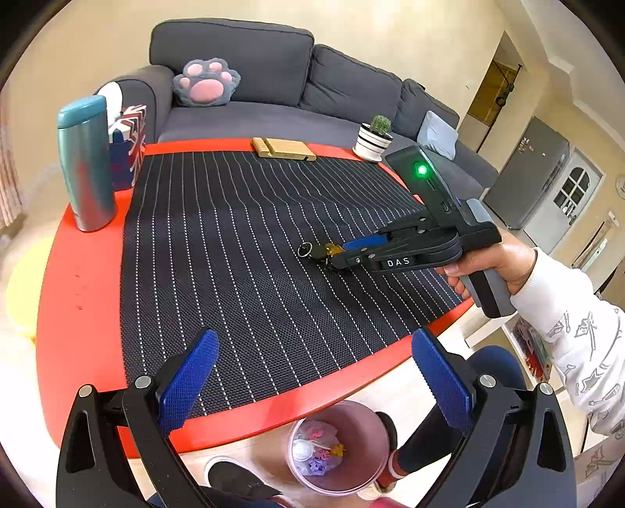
I want to know how far the surface at (418, 158) is from the camera. Tell me briefly.
Looking through the camera, the surface at (418, 158) is about 16.0 centimeters away.
What's the camera depth reading for the surface at (159, 274)? Tell me briefly.
From where the picture was taken, the surface at (159, 274) is about 20.3 centimeters away.
If I drew a straight line from the surface at (510, 329) to the surface at (418, 158), how long would it be? Tell me briefly.
The surface at (418, 158) lies at a distance from the surface at (510, 329) of about 99.5 centimeters.
Using depth, how far is the surface at (427, 233) from the surface at (422, 107)? Tell me briefly.
The straight-line distance between the surface at (427, 233) and the surface at (422, 107) is 158.2 centimeters.
